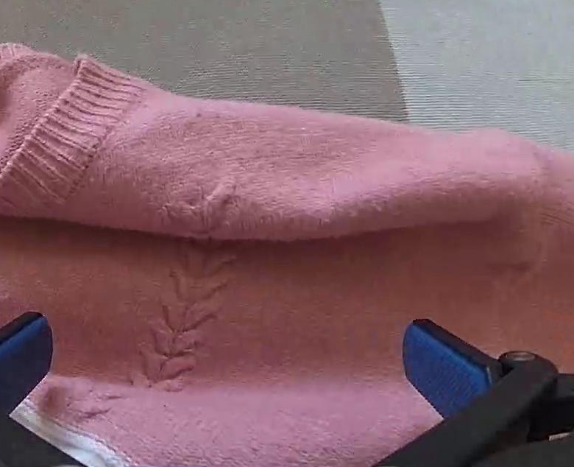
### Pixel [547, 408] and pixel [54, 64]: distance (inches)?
7.5 in

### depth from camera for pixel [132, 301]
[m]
0.181 m

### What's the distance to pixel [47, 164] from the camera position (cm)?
16.6 cm

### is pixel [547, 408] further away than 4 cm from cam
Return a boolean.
true

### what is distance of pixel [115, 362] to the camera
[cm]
18.0 cm

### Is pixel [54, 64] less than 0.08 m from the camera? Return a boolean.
false

